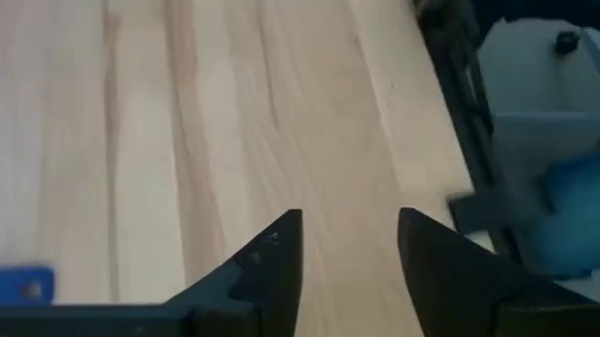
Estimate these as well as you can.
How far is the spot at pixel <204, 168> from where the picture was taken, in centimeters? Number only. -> 25.0
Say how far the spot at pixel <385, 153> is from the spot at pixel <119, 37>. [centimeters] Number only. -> 21.7
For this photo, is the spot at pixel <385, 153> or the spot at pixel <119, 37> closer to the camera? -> spot at pixel <385, 153>
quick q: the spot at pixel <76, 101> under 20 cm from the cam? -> No
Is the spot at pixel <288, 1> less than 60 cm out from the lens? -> Yes
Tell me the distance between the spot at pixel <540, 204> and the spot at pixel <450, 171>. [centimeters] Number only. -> 5.5
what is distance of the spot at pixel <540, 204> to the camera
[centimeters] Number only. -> 21.7
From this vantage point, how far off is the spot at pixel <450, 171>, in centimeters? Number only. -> 23.2
